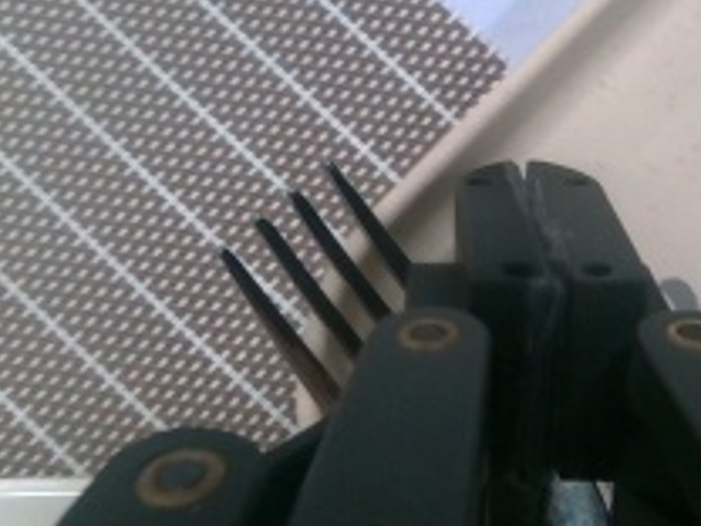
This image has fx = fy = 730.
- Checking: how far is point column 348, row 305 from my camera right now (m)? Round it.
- around 0.11 metres
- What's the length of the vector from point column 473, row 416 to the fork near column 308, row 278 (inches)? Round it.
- around 2 inches
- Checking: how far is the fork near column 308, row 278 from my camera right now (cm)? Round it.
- around 11 centimetres
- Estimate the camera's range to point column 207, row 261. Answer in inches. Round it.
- around 5 inches
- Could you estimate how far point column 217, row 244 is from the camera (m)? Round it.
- around 0.12 metres
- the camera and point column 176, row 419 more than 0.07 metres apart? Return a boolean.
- true
